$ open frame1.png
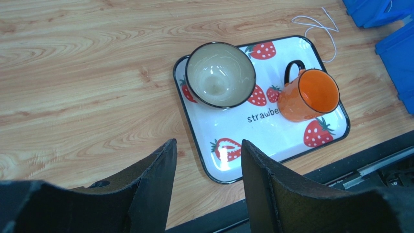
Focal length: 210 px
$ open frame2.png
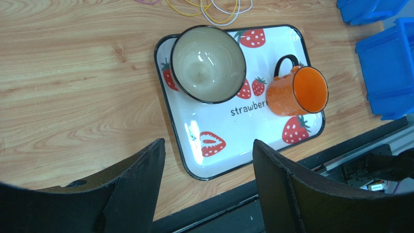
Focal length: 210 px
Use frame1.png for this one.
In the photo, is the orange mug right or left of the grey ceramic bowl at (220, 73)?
Right
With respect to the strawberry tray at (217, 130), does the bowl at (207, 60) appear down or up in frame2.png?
Up
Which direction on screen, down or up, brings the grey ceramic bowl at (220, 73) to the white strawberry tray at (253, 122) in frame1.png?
Down
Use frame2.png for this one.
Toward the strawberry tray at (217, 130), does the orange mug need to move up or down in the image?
Down
